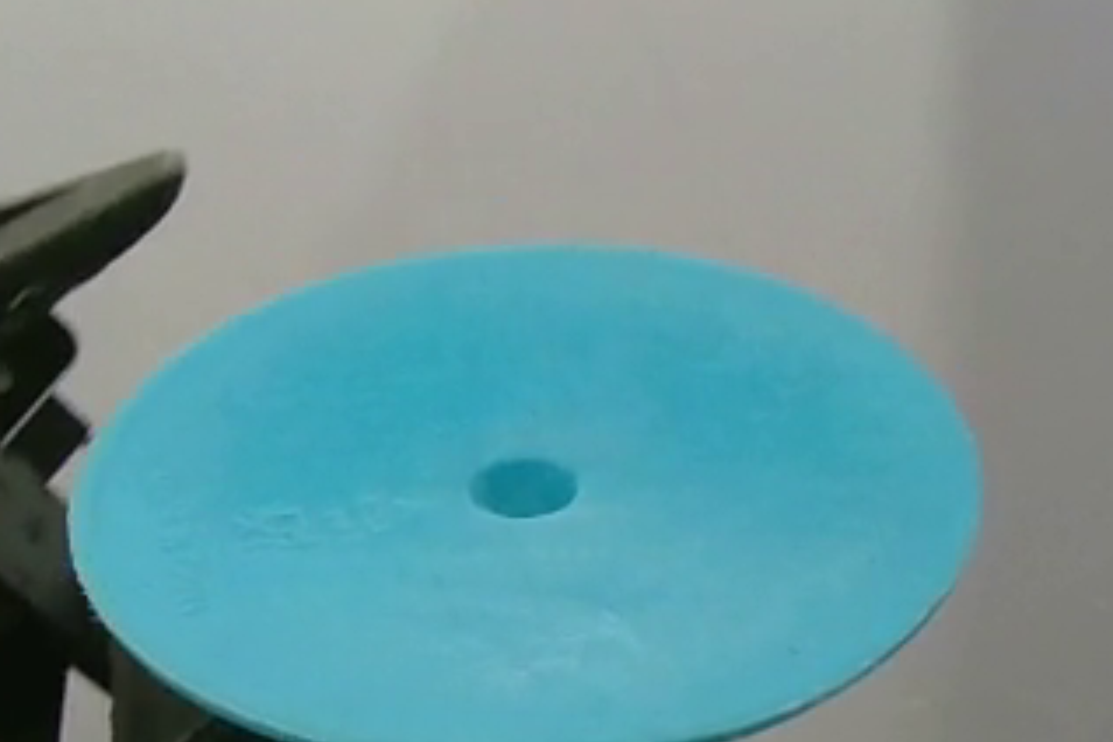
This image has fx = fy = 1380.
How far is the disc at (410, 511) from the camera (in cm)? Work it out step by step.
Real size ≈ 7.2 cm
Edges: (71, 511), (978, 511)
Size in the image = 978 − 71 = 907 px
Distance from the camera = focal length × real size ÷ size in the image = 1380 × 7.2 ÷ 907 = 11.0 cm
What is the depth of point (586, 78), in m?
0.596
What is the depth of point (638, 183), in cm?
60.7
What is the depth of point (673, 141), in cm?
61.0
